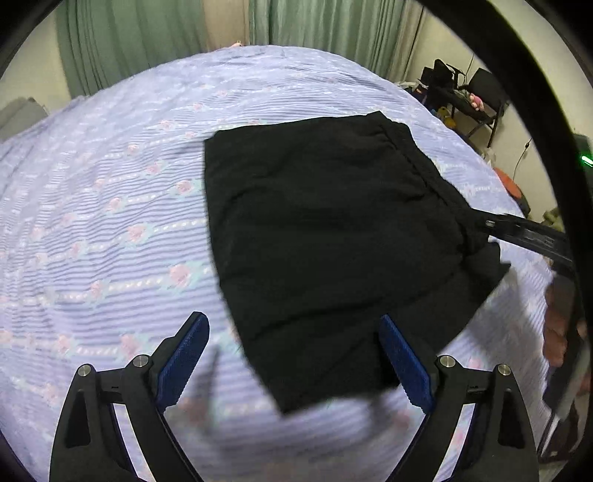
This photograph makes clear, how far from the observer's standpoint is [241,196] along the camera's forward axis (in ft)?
0.711

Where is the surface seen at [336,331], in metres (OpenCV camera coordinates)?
(0.029, 0.054, 0.145)

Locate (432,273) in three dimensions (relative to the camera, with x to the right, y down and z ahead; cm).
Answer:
(12.3, 2.0, 17.4)

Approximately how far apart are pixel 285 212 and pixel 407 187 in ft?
0.497

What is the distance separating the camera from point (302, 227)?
0.655 ft

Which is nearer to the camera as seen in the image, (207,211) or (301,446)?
(301,446)

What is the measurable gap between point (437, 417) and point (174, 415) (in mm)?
149

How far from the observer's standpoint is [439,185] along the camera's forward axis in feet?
0.796

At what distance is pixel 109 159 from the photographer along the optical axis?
260 mm

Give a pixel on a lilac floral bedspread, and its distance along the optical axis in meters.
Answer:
[111,192], 0.222 meters

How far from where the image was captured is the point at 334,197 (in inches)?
8.77

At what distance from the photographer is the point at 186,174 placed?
24.4 cm

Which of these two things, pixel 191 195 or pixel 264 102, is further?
pixel 264 102

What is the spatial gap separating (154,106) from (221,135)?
265mm

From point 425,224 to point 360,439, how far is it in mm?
206

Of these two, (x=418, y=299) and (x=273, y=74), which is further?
(x=273, y=74)

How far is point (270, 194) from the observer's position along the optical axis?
0.722 feet

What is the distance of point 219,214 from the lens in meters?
0.202
